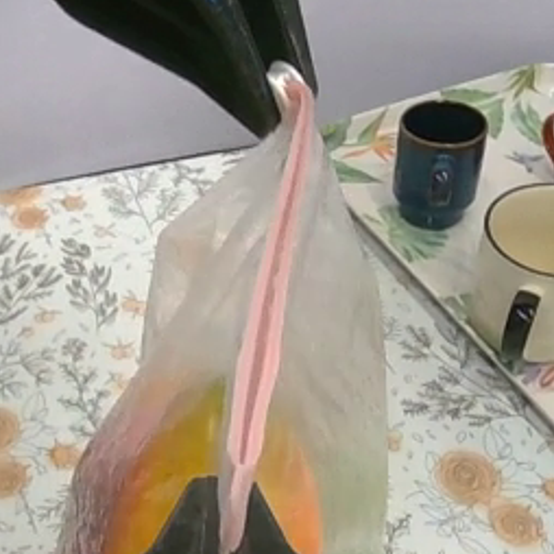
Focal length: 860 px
The span of the blue cup at (x=441, y=136) from edge to edge is six centimetres.
The camera is separated from the white cup at (x=552, y=247) by fifty-five centimetres.
In the real world, the longest dimension of the blue cup at (x=441, y=136) is about nine centimetres.
